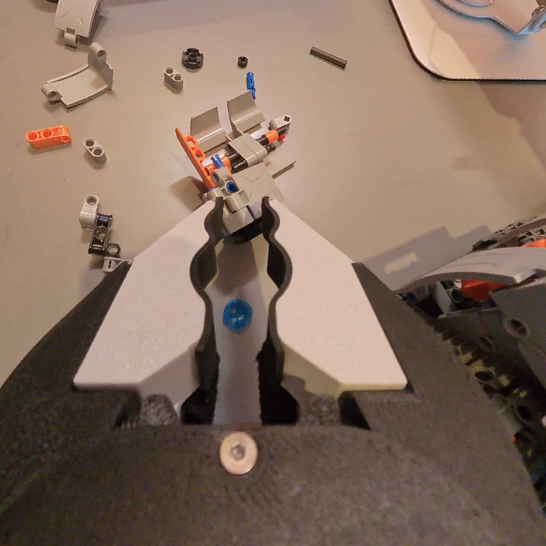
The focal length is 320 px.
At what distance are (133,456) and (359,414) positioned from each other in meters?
0.040

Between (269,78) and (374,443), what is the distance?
0.247 metres

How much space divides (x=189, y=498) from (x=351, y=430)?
0.027m

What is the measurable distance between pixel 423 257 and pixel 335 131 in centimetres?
10.8

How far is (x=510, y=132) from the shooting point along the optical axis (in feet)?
0.884

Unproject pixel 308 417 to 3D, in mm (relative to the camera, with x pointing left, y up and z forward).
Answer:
(-6, -25, 62)

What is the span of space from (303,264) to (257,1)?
0.276 meters

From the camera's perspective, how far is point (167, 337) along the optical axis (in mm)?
72

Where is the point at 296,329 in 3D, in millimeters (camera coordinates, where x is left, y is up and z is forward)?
(-5, -12, 77)

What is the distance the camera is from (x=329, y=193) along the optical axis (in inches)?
8.52

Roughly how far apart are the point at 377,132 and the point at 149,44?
185mm

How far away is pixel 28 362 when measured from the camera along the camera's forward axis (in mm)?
65

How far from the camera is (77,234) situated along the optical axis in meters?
0.170

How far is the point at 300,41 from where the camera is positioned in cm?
24.5

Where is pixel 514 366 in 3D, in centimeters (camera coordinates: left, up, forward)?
(-8.7, -3.2, 13.2)

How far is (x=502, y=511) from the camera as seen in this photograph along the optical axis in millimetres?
56

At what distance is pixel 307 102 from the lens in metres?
0.231

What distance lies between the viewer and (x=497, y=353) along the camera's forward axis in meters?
0.136
